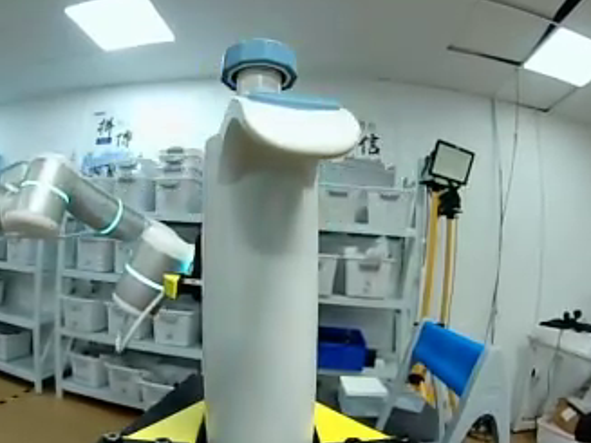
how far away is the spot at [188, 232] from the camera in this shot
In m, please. 2.7 m
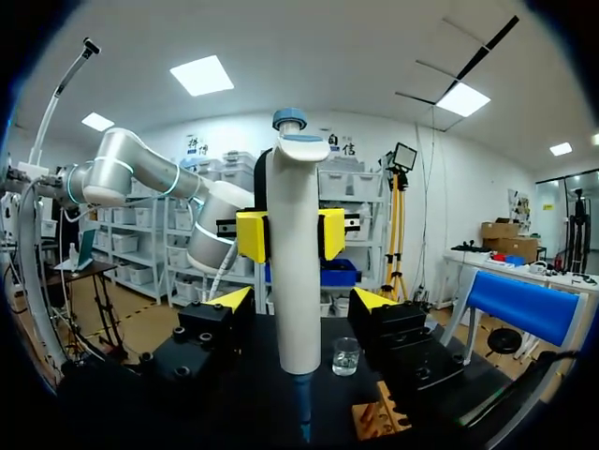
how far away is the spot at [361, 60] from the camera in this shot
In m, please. 1.4 m
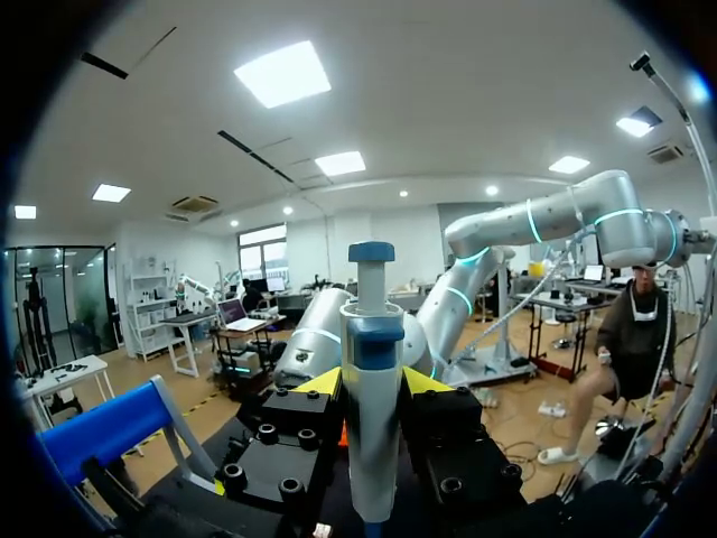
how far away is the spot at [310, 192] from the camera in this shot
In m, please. 3.8 m
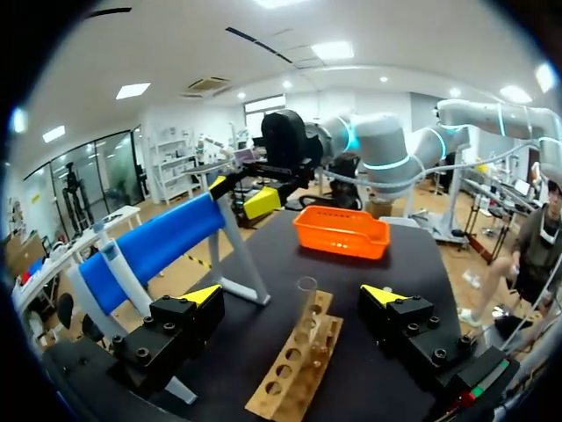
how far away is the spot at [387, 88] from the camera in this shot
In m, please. 3.5 m
